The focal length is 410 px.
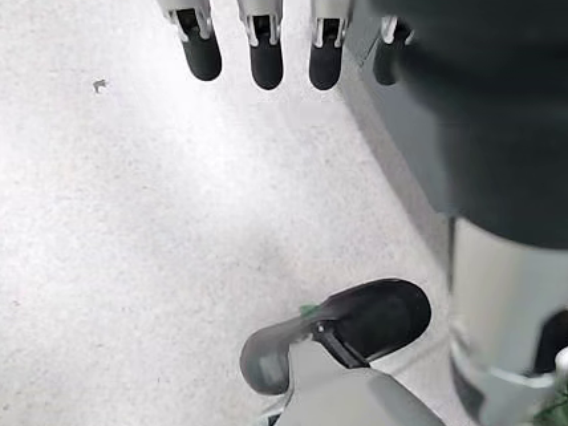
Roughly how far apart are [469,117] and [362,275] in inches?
15.01

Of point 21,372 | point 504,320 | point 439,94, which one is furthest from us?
point 21,372

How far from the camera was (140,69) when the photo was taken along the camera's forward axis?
18.70 inches

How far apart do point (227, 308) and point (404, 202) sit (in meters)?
0.220

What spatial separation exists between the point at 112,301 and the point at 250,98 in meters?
0.259

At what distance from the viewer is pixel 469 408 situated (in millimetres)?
115

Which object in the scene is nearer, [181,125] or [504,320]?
[504,320]

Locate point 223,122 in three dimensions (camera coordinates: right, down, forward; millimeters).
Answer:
(-67, -101, 467)

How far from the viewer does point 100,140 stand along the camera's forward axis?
0.454m

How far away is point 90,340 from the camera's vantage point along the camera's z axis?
1.333ft

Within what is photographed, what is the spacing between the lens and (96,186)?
442 millimetres

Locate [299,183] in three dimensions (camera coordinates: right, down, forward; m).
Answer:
(0.017, -0.032, 0.453)

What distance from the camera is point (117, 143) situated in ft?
1.491

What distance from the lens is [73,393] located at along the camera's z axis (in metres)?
0.395

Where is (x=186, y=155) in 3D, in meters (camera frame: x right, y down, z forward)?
(-0.105, -0.062, 0.455)

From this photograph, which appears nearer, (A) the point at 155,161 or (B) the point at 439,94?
(B) the point at 439,94

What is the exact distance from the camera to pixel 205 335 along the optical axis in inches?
16.15

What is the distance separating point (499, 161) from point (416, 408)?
112 millimetres

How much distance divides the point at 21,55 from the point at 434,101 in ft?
1.739

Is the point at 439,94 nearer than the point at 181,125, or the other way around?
the point at 439,94

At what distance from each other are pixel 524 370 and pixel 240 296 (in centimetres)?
34.3

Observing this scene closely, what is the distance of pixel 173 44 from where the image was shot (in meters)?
0.486

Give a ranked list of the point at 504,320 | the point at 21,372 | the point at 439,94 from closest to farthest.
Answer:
the point at 439,94 → the point at 504,320 → the point at 21,372
